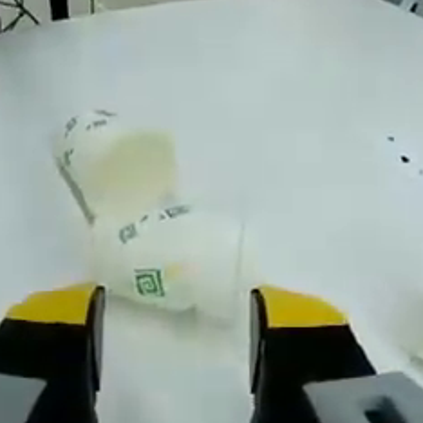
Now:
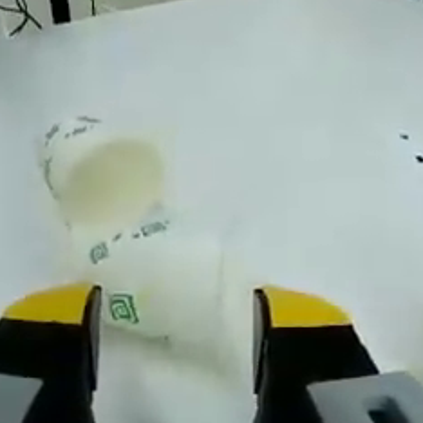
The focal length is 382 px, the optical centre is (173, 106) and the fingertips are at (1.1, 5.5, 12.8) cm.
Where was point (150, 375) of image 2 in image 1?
[177, 349]
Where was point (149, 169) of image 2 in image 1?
[162, 161]
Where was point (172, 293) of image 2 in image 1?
[197, 270]
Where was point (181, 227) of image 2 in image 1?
[202, 211]
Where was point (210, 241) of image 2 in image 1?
[231, 223]
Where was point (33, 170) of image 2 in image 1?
[47, 162]
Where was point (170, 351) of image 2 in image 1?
[197, 324]
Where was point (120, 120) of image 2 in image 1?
[130, 114]
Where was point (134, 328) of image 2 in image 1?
[161, 301]
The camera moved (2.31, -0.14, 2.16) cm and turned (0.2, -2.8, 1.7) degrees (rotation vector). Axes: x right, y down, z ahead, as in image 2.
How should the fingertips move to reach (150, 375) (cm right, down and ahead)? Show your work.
Match in image 1: (177, 349)
Lens distortion: too large to triangulate
Depth ~ 16.3 cm
Right of the camera ~ -1.2 cm
Down from the camera ~ 14.0 cm
Offset = (right, down, depth) - fingertips = (-1.2, 14.0, 16.3) - (1.1, 5.5, 12.8) = (-2.3, 8.5, 3.5) cm
Between the fingers? no
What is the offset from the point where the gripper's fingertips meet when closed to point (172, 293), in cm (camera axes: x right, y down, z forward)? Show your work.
Match in image 1: (197, 270)
Lens distortion: significant, but it mostly cancels in the depth
Corrected for the turn = (197, 270) rotated by (-0.2, 2.8, -1.7) degrees = (221, 271)
Disparity in x = 221 - 172 = 49 px
Pixels from centre = 221 - 173 = 48 px
Depth = (focal length * move right - pixels from centre * move ahead) / disparity = (382 * 2.31 - 48 * 2.16) / 49 = (882.42 - 103.68) / 49 = 778.74 / 49 = 15.9 cm
Right of the camera ~ 0.0 cm
Down from the camera ~ 8.5 cm
Offset = (right, down, depth) - fingertips = (0.0, 8.5, 15.9) - (1.1, 5.5, 12.8) = (-1.1, 3.0, 3.1) cm
Between the fingers? no
